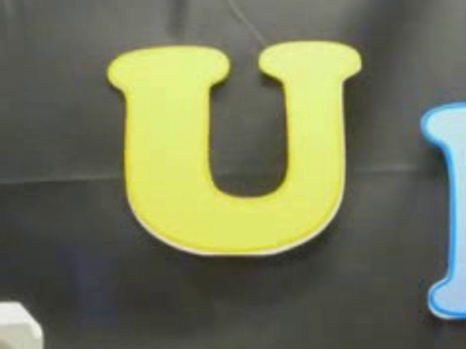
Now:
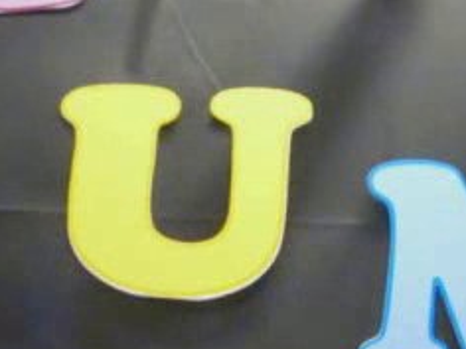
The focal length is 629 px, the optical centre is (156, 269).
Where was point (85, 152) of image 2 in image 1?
[138, 117]
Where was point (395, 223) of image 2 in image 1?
[453, 166]
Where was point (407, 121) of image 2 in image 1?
[452, 67]
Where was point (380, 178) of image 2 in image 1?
[433, 123]
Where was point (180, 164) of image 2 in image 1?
[235, 121]
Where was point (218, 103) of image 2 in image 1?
[266, 59]
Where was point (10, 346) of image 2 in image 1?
[77, 319]
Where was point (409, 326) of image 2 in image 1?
out of view
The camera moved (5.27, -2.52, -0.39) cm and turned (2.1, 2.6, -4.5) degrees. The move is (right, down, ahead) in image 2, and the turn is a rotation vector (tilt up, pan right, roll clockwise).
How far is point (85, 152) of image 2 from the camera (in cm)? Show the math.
Match in image 1: (138, 117)
Lens distortion: too large to triangulate
Depth ≈ 89.9 cm
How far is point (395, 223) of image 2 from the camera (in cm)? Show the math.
Match in image 1: (453, 166)
Lens distortion: too large to triangulate
Depth ≈ 79.6 cm
